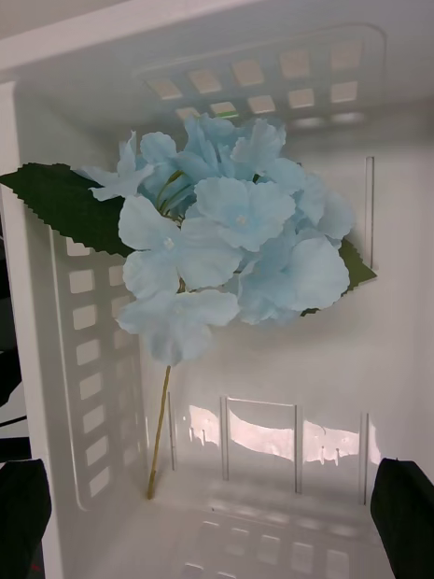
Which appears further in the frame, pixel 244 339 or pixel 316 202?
pixel 244 339

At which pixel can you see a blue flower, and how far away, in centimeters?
(230,248), 17.6 centimeters

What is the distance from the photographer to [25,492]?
9.3 cm

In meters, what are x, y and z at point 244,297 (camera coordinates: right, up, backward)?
(0.014, -0.004, -0.188)

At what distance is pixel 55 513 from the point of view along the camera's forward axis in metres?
0.236

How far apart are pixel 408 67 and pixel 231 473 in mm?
306

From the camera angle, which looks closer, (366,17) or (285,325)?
(366,17)

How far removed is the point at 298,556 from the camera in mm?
274

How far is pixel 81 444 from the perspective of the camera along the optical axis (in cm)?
25.5

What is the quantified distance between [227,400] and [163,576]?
5.19 inches

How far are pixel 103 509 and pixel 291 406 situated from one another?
0.165 metres

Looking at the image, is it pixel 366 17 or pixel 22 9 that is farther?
pixel 22 9

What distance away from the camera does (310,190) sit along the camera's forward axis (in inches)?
7.95

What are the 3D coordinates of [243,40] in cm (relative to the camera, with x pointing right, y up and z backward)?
(1.2, 11.5, -16.8)

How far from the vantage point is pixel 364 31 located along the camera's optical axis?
0.164 metres

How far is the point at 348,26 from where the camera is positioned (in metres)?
0.161

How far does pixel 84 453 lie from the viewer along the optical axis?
0.258 meters

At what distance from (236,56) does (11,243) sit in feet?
0.524
